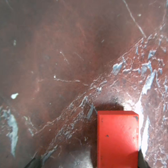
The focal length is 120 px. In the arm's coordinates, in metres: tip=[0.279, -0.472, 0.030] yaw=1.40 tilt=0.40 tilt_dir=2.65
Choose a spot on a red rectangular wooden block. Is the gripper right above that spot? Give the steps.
Red rectangular wooden block: pixel (117, 145)
Spot straight below the gripper: (85, 154)
Offset right in the picture ≈ 0.020 m
Offset up in the picture ≈ 0.017 m
Picture right, in the arm's axes = (cos(yaw), sin(yaw)) = (cos(1.40), sin(1.40)) = (0.170, 0.985)
Picture up, in the arm's axes = (-sin(yaw), cos(yaw)) = (-0.985, 0.170)
Move = offset right * picture right + offset up * picture up = 0.020 * (0.170, 0.985) + 0.017 * (-0.985, 0.170) = (-0.013, 0.023) m
New position = tip + move = (0.279, -0.472) + (-0.013, 0.023) = (0.266, -0.449) m
Distance to move = sqrt((-0.013)^2 + 0.023^2) = 0.026 m
Lined up (within 0.02 m)? 0.026 >= 0.02, so no
